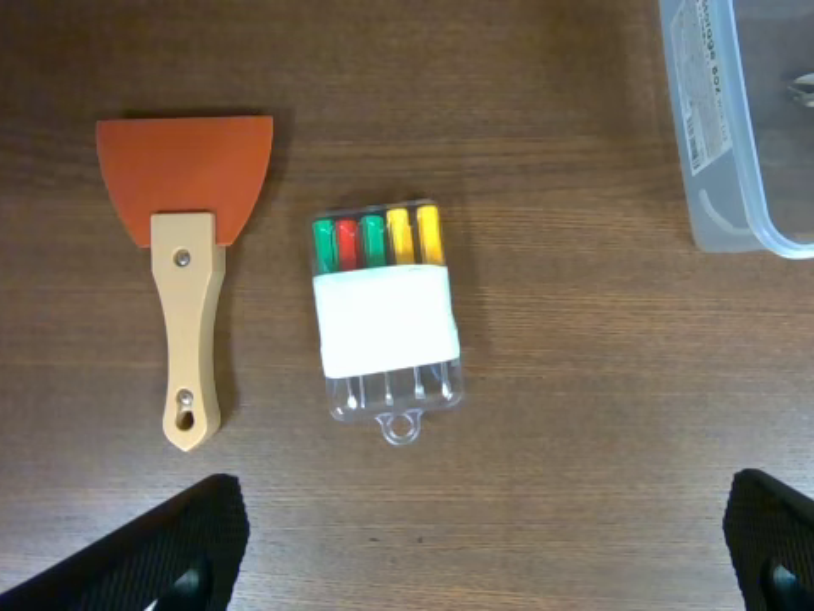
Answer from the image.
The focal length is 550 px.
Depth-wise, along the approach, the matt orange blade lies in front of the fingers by 23.1 cm.
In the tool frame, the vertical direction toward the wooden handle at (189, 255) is down.
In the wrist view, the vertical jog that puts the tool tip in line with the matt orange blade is 1.1 cm up.
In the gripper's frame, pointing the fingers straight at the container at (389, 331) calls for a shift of 5.1 cm left and 6.3 cm down.
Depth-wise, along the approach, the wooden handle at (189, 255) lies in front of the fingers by 20.8 cm.
